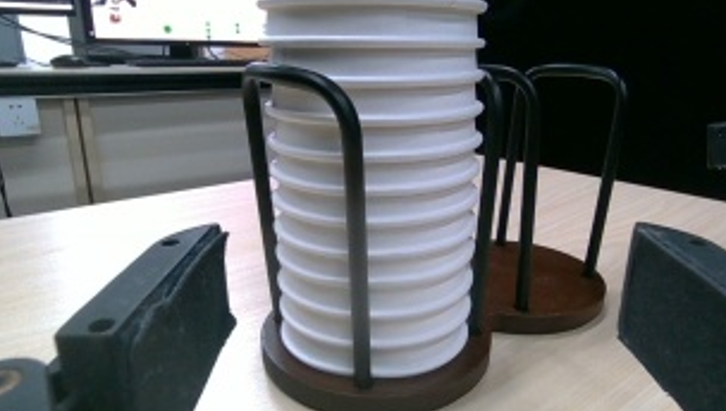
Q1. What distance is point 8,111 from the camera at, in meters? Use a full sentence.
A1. From the viewpoint of this photo, point 8,111 is 1.252 m away.

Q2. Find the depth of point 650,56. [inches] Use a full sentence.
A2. The depth of point 650,56 is 38.0 in.

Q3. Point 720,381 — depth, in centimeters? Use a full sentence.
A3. From the viewpoint of this photo, point 720,381 is 6.9 cm away.

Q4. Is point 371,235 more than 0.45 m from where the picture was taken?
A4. No.

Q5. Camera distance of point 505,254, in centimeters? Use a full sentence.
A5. The z-distance from the camera to point 505,254 is 33.8 cm.

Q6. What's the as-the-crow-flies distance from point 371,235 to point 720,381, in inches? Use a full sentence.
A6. The segment joining point 371,235 and point 720,381 has a length of 5.1 in.

